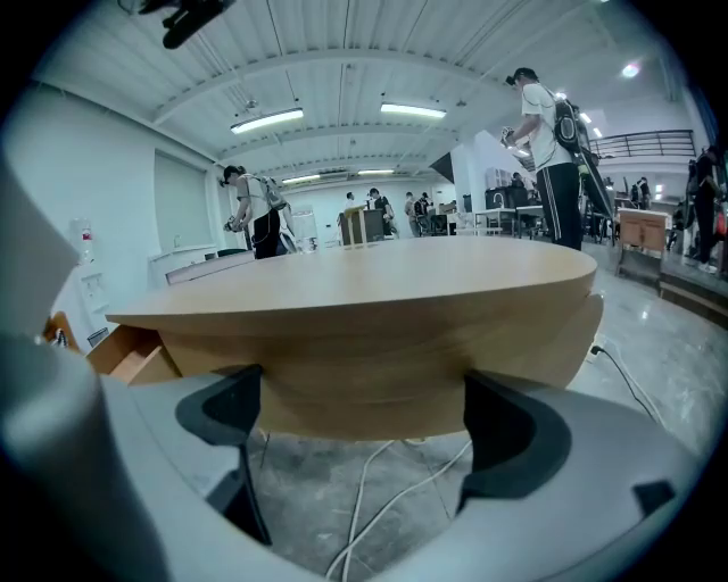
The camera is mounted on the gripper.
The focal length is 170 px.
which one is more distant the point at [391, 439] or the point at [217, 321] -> The point at [391, 439].
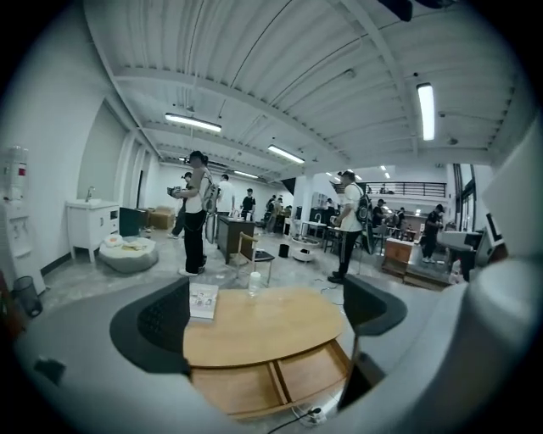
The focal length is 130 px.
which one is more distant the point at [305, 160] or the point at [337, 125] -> The point at [305, 160].
